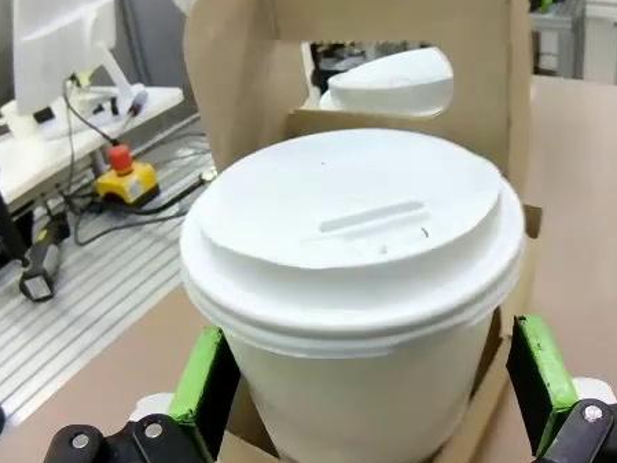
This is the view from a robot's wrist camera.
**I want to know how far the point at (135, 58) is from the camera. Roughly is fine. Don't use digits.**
One hundred twenty-two inches

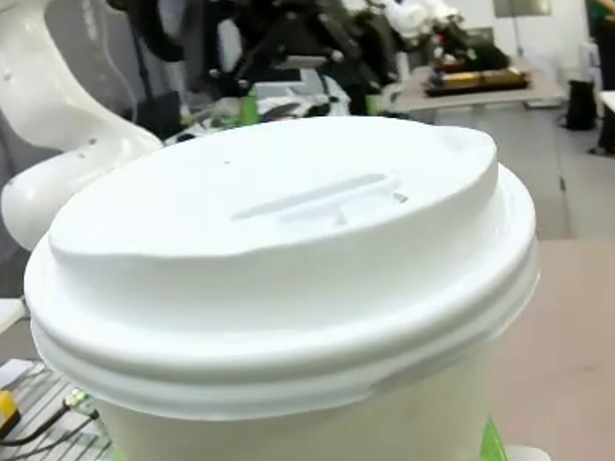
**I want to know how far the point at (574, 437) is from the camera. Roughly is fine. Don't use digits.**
Seventeen inches

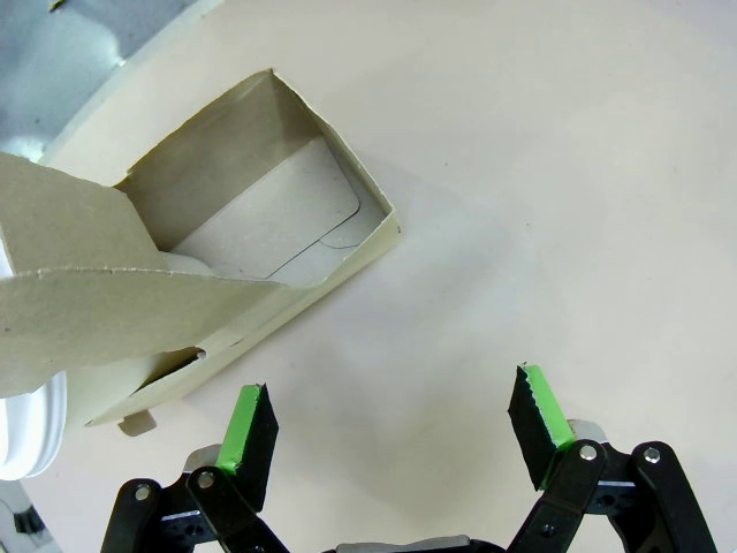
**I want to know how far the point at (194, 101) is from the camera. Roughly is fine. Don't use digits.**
Ten inches

